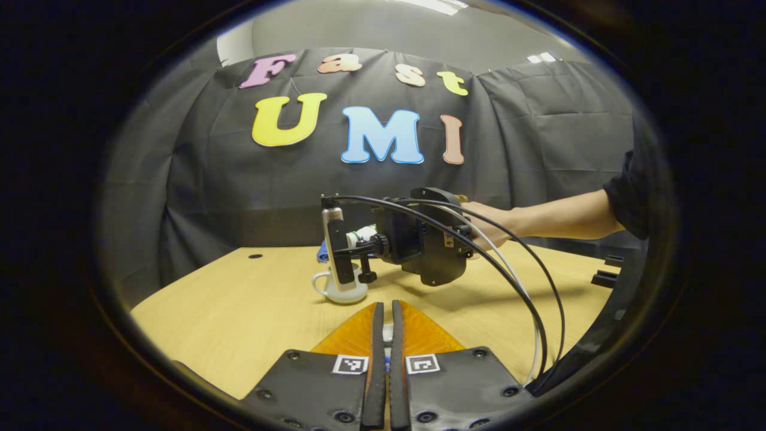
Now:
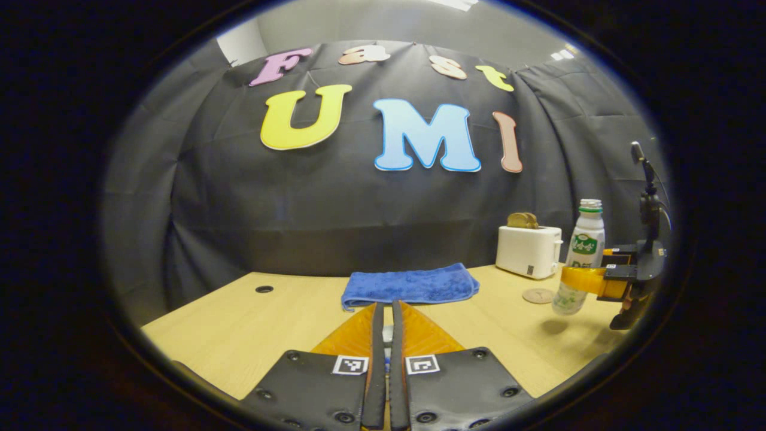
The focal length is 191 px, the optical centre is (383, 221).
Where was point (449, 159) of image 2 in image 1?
[398, 154]
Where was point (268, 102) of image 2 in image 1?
[257, 105]
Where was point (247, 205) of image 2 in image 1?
[239, 190]
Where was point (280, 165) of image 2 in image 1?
[268, 157]
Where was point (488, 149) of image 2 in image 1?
[433, 145]
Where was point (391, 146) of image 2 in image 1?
[353, 145]
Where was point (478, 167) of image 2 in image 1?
[421, 160]
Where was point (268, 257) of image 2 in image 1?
[256, 232]
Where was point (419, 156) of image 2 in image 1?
[374, 152]
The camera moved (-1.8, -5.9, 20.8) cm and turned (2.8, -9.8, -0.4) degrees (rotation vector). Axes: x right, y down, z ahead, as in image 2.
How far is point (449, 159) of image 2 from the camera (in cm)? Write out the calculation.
Same point in image 1: (398, 154)
Lens distortion: too large to triangulate
Depth ≈ 61.8 cm
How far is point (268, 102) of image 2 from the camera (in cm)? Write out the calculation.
Same point in image 1: (257, 105)
Lens distortion: too large to triangulate
Depth ≈ 55.8 cm
